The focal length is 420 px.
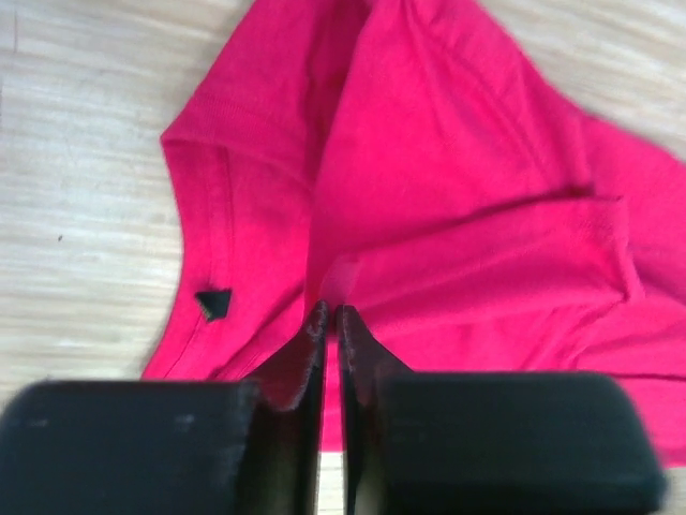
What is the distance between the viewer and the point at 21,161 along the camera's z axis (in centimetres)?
16.0

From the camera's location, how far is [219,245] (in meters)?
0.19

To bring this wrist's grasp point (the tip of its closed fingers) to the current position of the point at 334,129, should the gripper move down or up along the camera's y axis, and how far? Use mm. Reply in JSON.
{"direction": "up", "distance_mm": 72}

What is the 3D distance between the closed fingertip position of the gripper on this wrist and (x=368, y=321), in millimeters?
71

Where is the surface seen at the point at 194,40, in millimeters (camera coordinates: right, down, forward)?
(-54, -80, 152)

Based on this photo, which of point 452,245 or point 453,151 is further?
point 452,245

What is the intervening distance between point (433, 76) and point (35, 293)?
0.20 m

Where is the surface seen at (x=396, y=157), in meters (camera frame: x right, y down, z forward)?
(0.023, -0.046, 0.187)

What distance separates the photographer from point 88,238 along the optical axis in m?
0.18

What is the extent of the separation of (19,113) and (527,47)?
201mm

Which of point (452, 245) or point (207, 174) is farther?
point (452, 245)

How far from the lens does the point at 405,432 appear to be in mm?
32

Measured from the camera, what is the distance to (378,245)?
206mm

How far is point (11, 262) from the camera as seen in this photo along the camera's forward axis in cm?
17.9

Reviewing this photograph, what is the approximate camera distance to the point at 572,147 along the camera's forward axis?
195mm

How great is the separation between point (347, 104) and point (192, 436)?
15.9 centimetres

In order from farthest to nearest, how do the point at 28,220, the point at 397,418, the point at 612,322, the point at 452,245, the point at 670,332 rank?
the point at 670,332, the point at 612,322, the point at 452,245, the point at 28,220, the point at 397,418

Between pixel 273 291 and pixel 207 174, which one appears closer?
pixel 207 174

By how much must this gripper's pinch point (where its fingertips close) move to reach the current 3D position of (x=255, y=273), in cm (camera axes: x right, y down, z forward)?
(-3.9, -1.2, 5.2)

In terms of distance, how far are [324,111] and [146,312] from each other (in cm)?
12.7

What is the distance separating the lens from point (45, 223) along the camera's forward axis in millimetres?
173

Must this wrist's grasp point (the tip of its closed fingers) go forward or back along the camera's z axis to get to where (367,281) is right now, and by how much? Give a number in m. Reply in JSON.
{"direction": "forward", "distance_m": 0.061}

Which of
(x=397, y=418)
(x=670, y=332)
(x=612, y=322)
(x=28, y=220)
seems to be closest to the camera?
(x=397, y=418)

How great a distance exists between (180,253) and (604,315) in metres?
0.24

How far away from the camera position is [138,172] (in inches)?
6.73

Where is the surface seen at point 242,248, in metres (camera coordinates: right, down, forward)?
(-0.047, -0.005, 0.194)

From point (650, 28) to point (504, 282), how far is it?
0.428 feet
